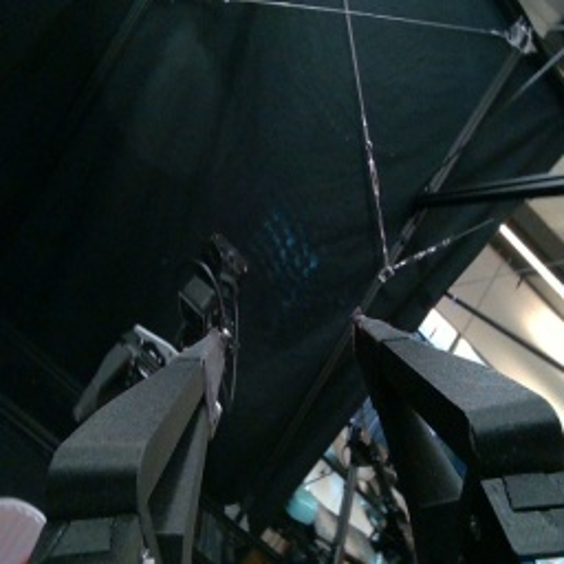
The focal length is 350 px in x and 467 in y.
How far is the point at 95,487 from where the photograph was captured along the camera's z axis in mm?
69

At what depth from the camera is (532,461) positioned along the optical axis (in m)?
0.073

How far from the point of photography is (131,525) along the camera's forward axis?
2.69 inches

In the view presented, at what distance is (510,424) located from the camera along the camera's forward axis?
0.073 metres

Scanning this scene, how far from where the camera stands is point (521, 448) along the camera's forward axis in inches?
2.85

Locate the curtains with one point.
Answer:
(287, 364)
